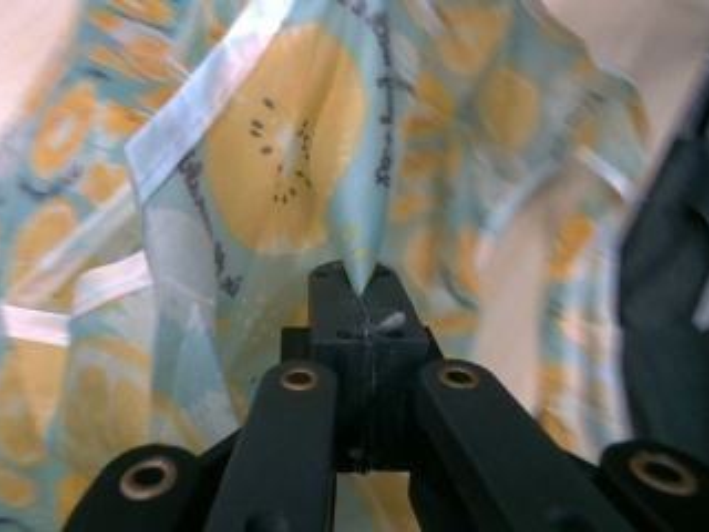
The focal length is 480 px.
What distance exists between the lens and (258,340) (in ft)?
0.558

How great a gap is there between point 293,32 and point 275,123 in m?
0.026

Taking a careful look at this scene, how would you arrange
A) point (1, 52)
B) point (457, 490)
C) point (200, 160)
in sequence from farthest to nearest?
point (1, 52) > point (200, 160) > point (457, 490)

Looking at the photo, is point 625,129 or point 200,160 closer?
point 200,160

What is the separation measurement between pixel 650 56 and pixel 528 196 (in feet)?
0.477

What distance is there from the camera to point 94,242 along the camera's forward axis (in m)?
0.288

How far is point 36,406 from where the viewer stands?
249 mm

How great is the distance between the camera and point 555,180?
1.007ft

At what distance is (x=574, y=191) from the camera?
1.000 ft

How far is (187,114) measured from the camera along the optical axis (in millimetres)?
150

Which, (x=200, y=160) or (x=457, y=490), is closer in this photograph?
(x=457, y=490)

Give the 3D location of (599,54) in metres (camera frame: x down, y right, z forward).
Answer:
(-0.146, 0.168, 0.347)

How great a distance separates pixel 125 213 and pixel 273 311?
0.179 meters

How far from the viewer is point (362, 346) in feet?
0.266

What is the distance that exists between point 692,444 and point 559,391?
0.100m

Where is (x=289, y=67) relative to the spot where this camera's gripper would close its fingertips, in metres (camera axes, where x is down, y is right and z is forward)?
(-0.066, -0.018, 0.026)

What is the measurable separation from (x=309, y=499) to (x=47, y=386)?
0.873ft

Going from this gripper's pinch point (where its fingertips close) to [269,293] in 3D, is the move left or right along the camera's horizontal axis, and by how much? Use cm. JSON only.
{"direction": "left", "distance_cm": 2.9}

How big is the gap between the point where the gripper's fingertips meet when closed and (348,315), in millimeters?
25

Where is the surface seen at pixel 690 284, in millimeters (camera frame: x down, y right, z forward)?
(12, 219, 335)

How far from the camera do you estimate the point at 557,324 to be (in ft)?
0.895

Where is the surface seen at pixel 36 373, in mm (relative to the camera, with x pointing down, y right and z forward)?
(61, -181, 256)

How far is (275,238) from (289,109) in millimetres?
42

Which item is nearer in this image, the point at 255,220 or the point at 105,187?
the point at 255,220

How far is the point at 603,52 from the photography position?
34.8 centimetres

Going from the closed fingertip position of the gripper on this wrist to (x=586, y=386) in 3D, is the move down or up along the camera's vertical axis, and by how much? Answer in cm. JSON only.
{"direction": "down", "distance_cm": 5.5}

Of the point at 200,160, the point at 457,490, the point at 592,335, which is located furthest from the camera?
the point at 592,335
